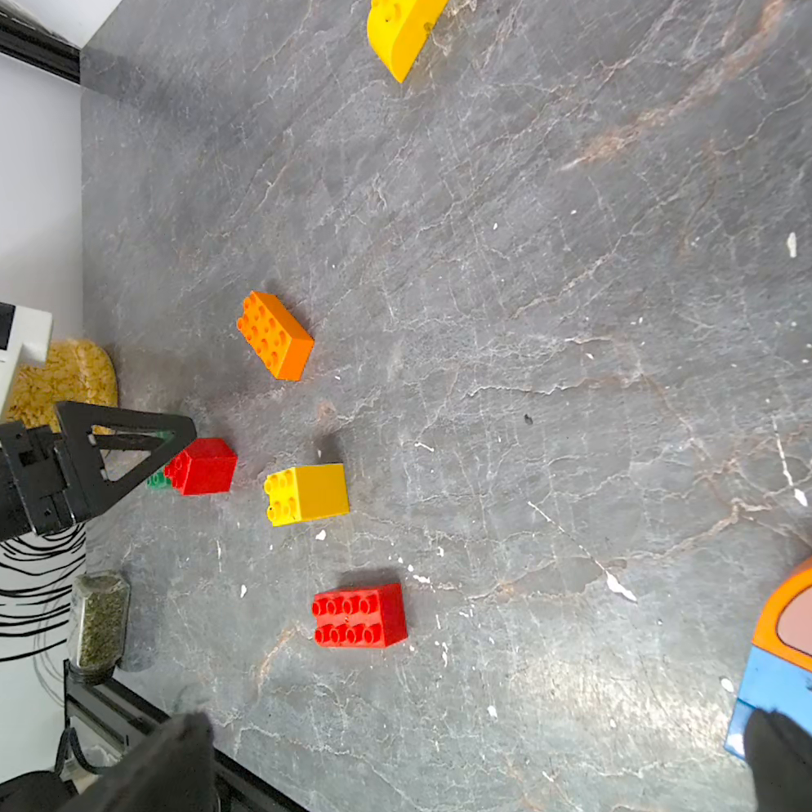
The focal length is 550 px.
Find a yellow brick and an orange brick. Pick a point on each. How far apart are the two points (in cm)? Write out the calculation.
Yellow brick: at (309, 497), depth ≈ 34.8 cm
Orange brick: at (281, 343), depth ≈ 37.8 cm
Offset in the image plane ≈ 9.9 cm
Depth offset = 37.8 - 34.8 = 3.0 cm
Straight-line distance = sqrt(offset in the image plane^2 + depth offset^2) = sqrt(9.9^2 + 3.0^2) = 10.3 cm
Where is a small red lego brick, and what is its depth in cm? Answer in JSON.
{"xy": [199, 469], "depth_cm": 43.4}
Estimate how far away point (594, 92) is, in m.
0.258
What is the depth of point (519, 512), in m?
0.285
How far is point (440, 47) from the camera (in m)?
0.316
